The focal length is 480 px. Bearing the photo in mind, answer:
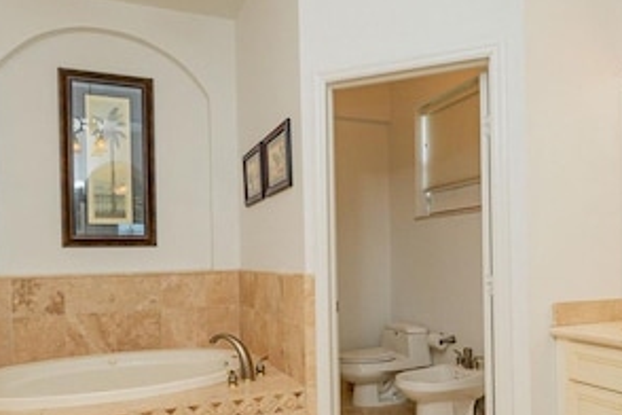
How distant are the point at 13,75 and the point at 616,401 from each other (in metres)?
3.69

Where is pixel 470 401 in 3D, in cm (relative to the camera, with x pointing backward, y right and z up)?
(-289, 102, -125)

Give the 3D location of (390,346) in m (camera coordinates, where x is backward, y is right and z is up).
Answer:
(-3.58, 0.62, -1.09)

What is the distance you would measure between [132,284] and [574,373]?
2.62 meters

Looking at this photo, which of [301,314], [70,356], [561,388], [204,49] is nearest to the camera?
[561,388]

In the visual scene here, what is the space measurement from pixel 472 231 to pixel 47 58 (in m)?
2.99

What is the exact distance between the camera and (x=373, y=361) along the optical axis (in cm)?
331

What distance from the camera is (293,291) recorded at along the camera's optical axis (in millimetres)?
2399

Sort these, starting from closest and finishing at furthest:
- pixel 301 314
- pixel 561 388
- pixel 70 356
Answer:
pixel 561 388, pixel 301 314, pixel 70 356

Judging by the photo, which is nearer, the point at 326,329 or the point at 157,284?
the point at 326,329

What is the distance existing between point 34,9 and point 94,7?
0.34 meters

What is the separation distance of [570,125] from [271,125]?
1.51 meters

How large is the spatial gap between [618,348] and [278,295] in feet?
5.30

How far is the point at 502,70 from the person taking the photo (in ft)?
6.57

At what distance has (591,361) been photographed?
5.83ft

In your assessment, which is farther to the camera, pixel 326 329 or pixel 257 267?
pixel 257 267

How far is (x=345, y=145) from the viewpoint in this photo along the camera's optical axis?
417cm

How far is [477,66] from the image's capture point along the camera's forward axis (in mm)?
2113

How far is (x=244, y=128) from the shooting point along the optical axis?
3371 millimetres

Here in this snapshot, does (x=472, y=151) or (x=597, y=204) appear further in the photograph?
(x=472, y=151)

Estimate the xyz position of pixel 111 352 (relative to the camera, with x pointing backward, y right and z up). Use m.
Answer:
(-3.05, -1.28, -0.95)

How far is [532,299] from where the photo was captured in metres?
1.92

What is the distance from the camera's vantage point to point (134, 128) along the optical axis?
337cm
